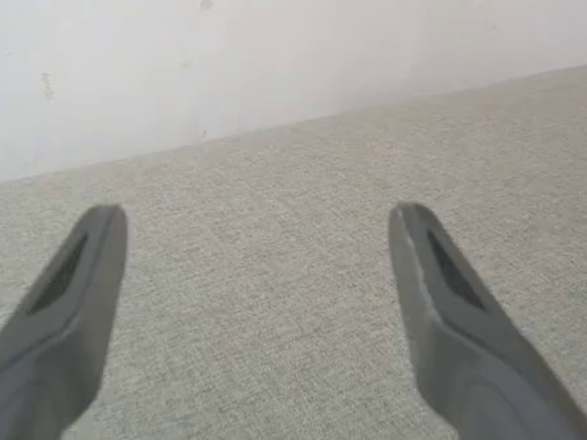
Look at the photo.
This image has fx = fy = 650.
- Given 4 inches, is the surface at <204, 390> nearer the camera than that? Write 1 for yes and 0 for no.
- 0
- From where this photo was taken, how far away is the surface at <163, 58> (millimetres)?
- It's roughly 486 millimetres from the lens.
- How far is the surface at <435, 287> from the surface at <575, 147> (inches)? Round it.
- Approximately 13 inches.
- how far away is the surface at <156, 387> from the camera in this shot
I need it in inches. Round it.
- Somewhere near 9 inches.
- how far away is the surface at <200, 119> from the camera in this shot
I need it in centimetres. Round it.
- That's 53 centimetres.
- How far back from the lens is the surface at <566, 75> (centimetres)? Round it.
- Maybe 47 centimetres.
